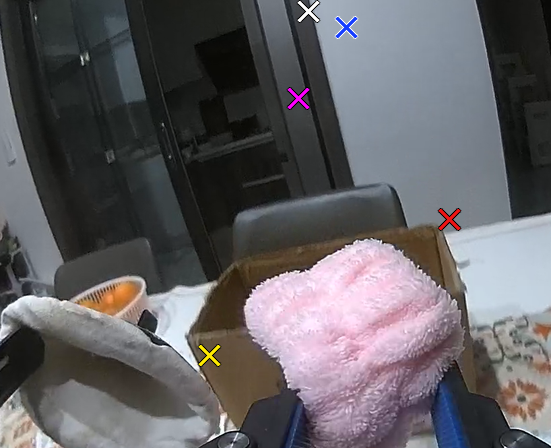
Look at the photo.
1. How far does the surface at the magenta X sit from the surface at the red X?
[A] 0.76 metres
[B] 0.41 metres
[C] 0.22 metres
A
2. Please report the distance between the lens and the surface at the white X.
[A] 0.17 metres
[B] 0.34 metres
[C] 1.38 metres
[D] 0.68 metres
C
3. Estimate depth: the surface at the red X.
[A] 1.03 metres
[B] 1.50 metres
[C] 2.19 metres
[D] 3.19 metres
B
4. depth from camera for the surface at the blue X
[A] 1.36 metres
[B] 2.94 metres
A
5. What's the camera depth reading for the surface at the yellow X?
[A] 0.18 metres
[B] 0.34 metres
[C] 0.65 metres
B
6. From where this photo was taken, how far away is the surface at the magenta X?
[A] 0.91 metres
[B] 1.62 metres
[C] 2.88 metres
B
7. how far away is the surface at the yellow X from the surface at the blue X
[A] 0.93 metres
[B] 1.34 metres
B
